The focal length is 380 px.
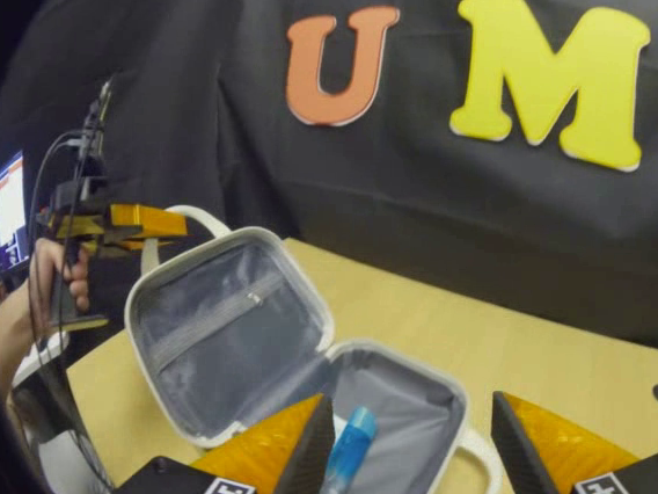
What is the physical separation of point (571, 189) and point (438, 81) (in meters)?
0.339

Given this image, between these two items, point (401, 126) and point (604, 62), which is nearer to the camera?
point (604, 62)

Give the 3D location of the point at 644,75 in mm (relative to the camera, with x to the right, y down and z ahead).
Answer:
(514, -363, 426)

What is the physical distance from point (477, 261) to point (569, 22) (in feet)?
1.934

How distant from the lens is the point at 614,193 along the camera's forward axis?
0.547 metres

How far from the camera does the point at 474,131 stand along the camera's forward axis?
649mm

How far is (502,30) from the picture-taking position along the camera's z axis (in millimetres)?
541

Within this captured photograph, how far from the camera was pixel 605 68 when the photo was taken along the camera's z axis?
1.539 feet

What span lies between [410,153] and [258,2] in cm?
58.2

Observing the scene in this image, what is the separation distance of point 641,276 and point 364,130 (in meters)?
0.663

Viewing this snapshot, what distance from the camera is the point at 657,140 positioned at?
0.458 metres

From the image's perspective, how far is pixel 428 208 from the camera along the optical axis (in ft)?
2.472

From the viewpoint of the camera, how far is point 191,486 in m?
0.074

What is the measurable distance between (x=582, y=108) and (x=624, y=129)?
0.089 metres

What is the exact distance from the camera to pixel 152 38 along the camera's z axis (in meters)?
0.799

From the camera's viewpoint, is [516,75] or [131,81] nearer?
[516,75]

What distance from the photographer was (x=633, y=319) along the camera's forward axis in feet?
1.958

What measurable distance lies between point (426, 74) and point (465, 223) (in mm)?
345

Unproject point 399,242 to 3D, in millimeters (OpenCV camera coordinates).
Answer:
(152, -12, 819)

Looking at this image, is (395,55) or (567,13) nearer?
(567,13)

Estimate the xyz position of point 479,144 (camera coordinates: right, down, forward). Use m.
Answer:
(0.274, -0.227, 0.658)
